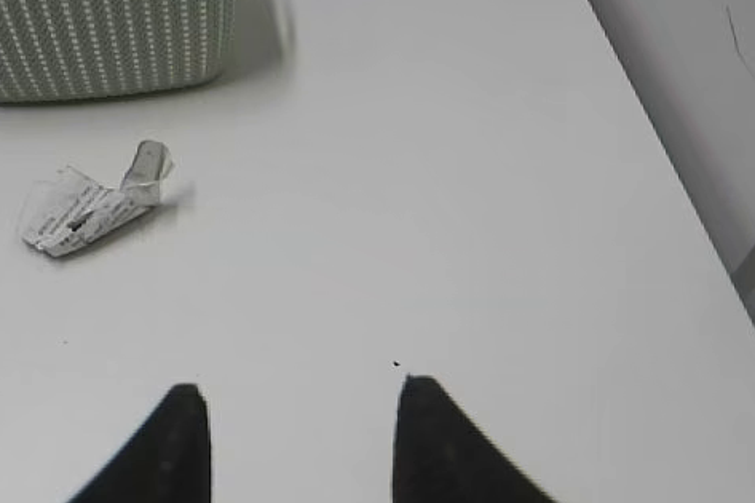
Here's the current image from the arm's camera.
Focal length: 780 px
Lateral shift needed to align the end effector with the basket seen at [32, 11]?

left by 14.6 centimetres

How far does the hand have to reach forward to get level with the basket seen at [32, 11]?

roughly 36.9 centimetres

